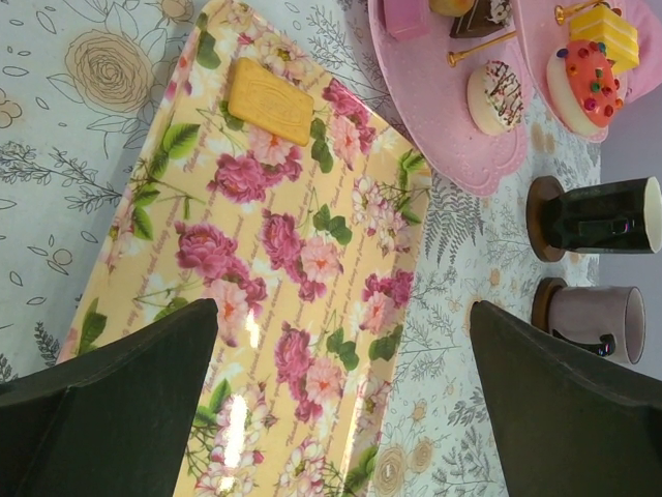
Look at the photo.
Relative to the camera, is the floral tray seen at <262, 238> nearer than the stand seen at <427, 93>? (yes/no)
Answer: Yes
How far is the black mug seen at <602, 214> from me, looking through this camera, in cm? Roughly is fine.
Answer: Maybe 46 cm.
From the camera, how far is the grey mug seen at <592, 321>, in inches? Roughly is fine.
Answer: Roughly 19 in.
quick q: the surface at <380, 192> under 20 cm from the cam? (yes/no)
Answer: No
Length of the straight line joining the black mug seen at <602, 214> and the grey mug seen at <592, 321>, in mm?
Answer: It comes to 120 mm.
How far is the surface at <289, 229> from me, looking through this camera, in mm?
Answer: Maybe 281 mm.
